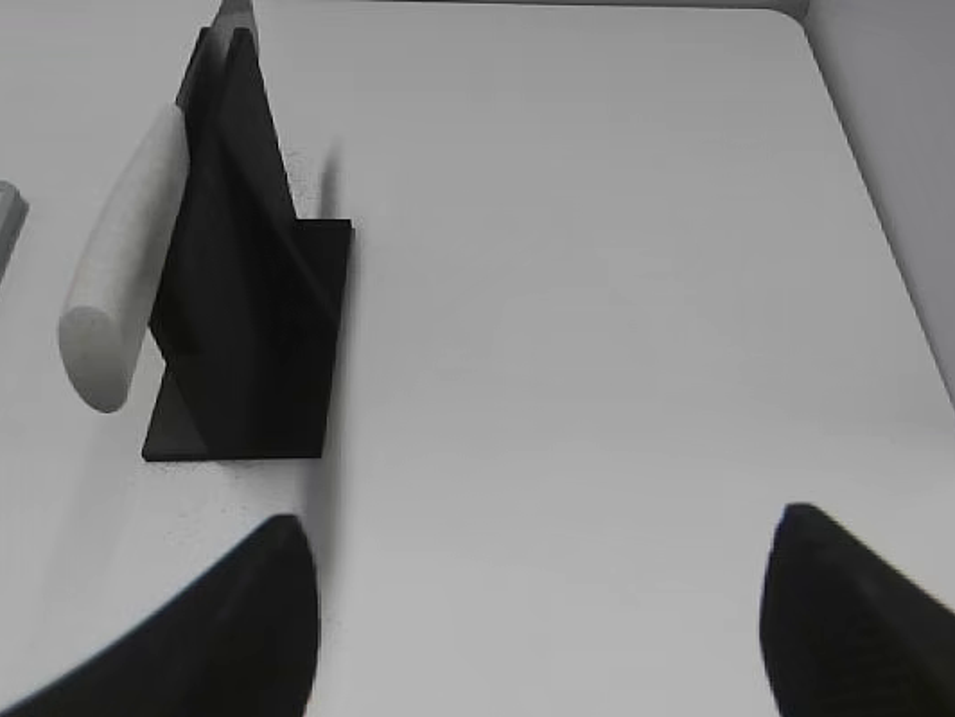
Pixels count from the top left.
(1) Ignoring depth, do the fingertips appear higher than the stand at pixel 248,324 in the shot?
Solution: no
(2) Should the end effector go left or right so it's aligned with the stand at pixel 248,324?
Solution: left
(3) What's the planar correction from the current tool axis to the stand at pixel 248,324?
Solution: 13.0 cm to the left / 6.2 cm down
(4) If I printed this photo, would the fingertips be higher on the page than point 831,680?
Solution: yes
